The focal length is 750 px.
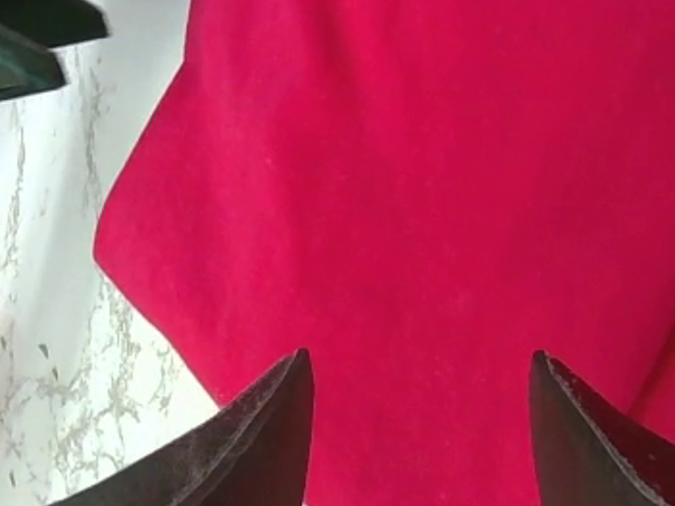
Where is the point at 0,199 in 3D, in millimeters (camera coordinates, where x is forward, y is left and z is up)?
(520, 218, 35)

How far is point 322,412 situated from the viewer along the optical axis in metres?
0.241

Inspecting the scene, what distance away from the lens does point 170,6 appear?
374mm

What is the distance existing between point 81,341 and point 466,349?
0.920 ft

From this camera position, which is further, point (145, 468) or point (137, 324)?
point (137, 324)

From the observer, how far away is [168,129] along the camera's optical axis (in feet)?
1.020

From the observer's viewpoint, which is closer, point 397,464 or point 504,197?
point 504,197

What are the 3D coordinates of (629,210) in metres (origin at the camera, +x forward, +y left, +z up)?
(0.169, -0.068, 0.010)

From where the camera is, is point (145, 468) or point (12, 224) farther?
point (12, 224)

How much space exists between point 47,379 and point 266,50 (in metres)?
0.278

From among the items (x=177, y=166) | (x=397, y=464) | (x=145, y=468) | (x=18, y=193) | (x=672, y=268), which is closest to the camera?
(x=145, y=468)

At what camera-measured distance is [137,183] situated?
31.7 centimetres

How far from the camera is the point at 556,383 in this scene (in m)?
0.122

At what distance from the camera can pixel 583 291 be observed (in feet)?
0.588

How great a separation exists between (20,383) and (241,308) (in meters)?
0.276

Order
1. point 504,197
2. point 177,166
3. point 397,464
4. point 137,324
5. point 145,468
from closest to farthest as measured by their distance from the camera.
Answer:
point 145,468
point 504,197
point 397,464
point 177,166
point 137,324

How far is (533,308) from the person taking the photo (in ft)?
0.624

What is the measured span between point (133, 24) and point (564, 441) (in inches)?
13.85

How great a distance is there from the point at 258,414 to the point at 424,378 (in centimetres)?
11.1

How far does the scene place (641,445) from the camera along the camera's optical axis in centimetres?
9.3

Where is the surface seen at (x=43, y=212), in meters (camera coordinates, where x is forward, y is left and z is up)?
(0.471, 0.173, 0.024)

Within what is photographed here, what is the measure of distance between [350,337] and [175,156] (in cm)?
11.6

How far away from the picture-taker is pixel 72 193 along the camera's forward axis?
44.2 centimetres
